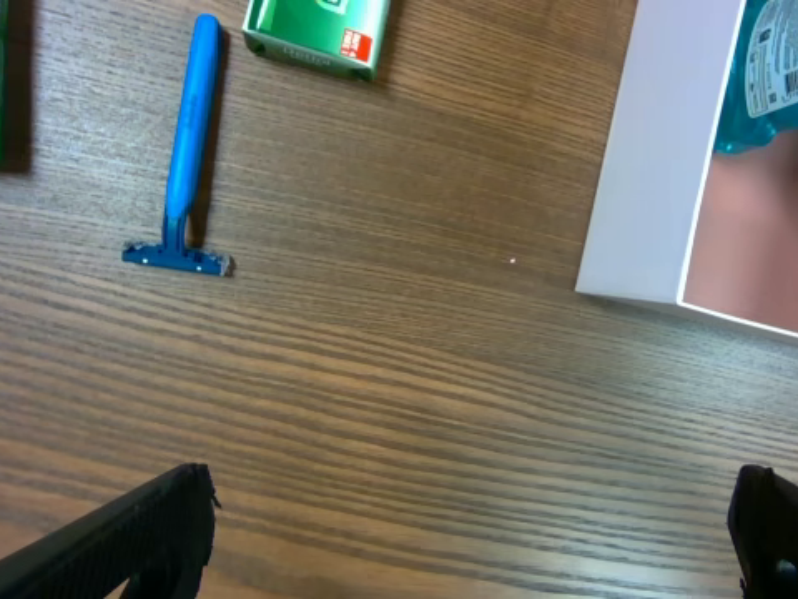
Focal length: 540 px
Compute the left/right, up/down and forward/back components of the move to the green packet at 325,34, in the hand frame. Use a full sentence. From the current fingertip position, the green packet at 325,34 is reached by moving 0.064 m to the left, 0.073 m up and 0.188 m forward.
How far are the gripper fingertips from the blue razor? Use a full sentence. From the end effector fingertips to the blue razor it is 0.204 m.
